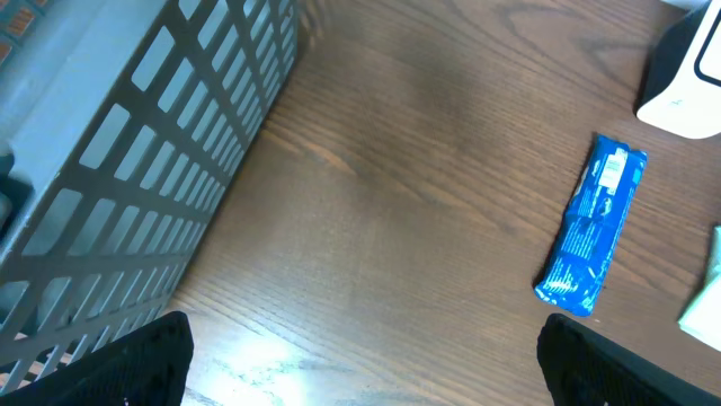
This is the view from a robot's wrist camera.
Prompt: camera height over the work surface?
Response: 375 millimeters

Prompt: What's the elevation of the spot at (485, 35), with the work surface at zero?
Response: 0 millimeters

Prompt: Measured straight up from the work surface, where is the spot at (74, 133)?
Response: 264 millimeters

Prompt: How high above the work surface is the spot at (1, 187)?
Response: 271 millimeters

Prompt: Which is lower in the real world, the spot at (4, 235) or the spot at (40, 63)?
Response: the spot at (40, 63)

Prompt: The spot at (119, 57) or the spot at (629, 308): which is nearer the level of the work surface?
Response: the spot at (629, 308)

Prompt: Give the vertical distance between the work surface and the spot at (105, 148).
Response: 232 millimeters

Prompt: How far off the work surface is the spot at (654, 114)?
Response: 16 millimeters

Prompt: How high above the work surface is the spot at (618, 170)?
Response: 31 millimeters

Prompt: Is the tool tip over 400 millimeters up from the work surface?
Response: no

